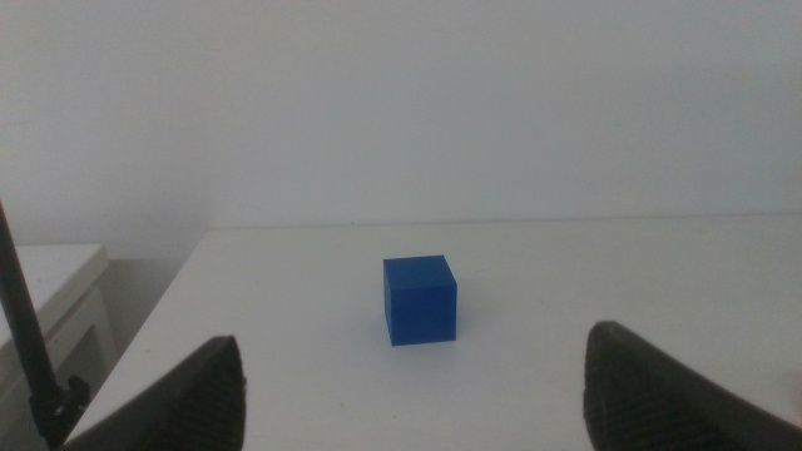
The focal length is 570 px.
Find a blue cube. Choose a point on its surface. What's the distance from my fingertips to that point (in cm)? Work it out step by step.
Where the fingertips would meet: pixel (419, 373), depth: about 11.9 cm
Blue cube: pixel (419, 277), depth: about 45.1 cm
Forward = object depth - fingertip depth = 45.1 - 11.9 = 33.2 cm
Right of the fingertips: about 1.1 cm
Down from the fingertips: about 1.0 cm
Straight-line distance = sqrt(forward^2 + right^2 + down^2) = sqrt(33.2^2 + 1.1^2 + 1.0^2) = 33.2 cm
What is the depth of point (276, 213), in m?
0.659
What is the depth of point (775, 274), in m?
0.541
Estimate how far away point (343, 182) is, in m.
0.644
